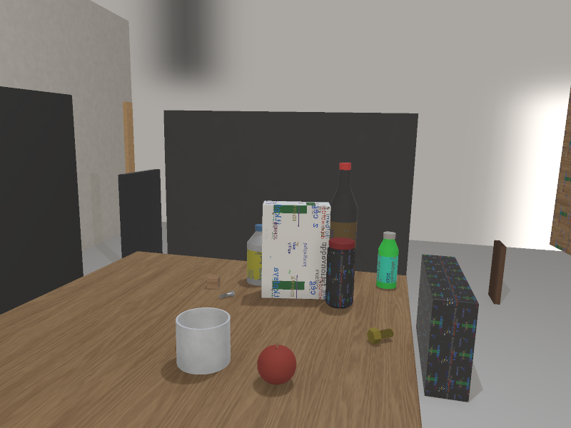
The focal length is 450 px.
(1) Order the mug @ (x=203, y=343) and the box @ (x=295, y=249) by distance to the camera: which is closest?
A: the mug B: the box
Solution: A
(2) What's the camera's distance to the jar @ (x=340, y=272)?
A: 358 millimeters B: 954 millimeters C: 585 millimeters
Solution: B
(3) I want to know how far the bottle @ (x=387, y=262) is from the jar @ (x=340, y=272).
A: 405 millimeters B: 1810 millimeters C: 192 millimeters D: 857 millimeters
Solution: C
